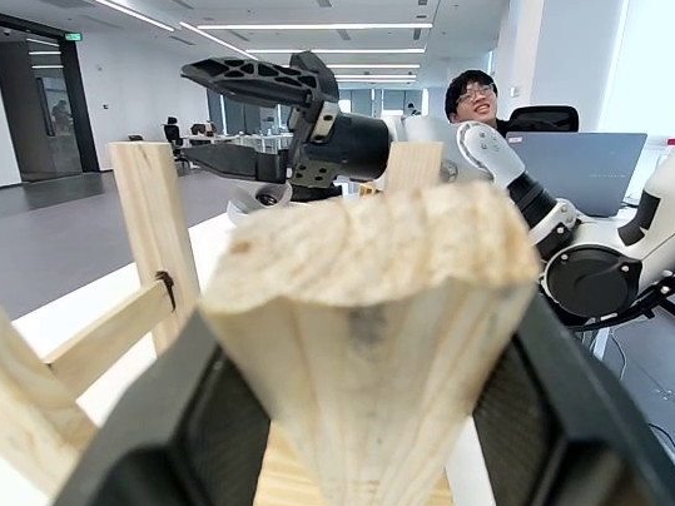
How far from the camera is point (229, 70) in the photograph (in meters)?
0.266

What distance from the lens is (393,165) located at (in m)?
0.281

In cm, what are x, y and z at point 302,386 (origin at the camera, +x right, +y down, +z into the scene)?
(-0.6, 2.4, 6.9)

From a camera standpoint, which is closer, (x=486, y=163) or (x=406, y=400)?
(x=406, y=400)

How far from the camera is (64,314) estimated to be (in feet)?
1.764

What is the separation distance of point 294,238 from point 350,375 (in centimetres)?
2.6

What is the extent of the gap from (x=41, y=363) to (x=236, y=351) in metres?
0.141

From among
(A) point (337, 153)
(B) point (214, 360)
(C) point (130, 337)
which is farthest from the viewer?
(A) point (337, 153)

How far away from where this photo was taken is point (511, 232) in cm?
6.0

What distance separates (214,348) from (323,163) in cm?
25.3

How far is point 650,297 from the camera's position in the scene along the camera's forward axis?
12.66 inches

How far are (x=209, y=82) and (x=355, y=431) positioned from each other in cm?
26.2

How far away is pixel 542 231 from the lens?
0.335 metres

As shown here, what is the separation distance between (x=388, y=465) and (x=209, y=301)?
5.9 cm

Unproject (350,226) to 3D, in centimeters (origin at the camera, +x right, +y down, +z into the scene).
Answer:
(0.2, -0.5, 6.7)

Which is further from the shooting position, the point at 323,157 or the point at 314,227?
the point at 323,157

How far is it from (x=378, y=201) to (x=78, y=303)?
0.643 meters

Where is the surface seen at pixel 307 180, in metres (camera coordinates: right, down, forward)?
(-0.024, -0.058, 0.307)

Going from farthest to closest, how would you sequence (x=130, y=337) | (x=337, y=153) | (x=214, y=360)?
(x=337, y=153)
(x=130, y=337)
(x=214, y=360)

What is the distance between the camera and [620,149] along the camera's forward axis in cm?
97.3

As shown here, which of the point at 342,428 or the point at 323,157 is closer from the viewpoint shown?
the point at 342,428

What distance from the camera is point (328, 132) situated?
0.958 ft

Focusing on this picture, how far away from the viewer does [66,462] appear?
0.159 m
